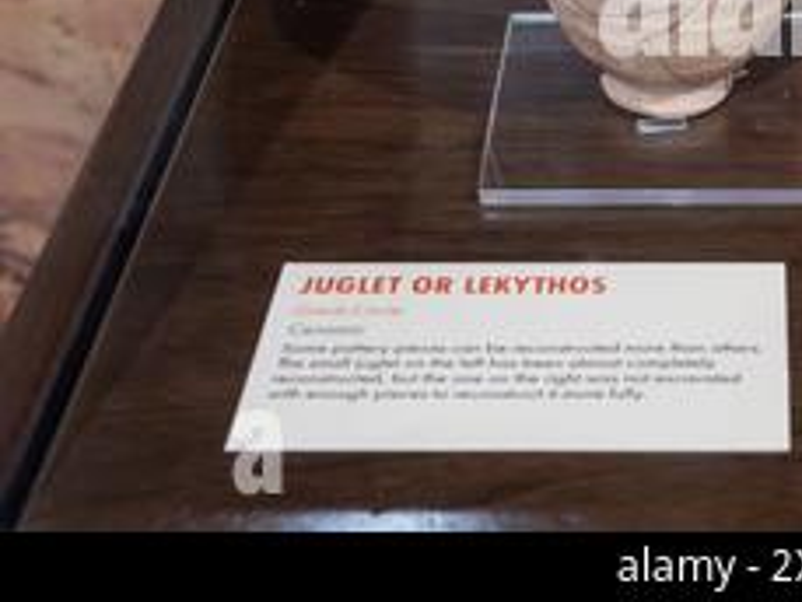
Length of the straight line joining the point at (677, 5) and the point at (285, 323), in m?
around 0.136 m
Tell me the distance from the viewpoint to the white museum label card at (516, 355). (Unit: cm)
around 87.1 cm
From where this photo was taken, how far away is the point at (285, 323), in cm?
around 88.7 cm
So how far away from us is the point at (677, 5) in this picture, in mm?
around 909 mm
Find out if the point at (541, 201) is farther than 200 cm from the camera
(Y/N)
N
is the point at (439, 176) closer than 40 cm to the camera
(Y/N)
N
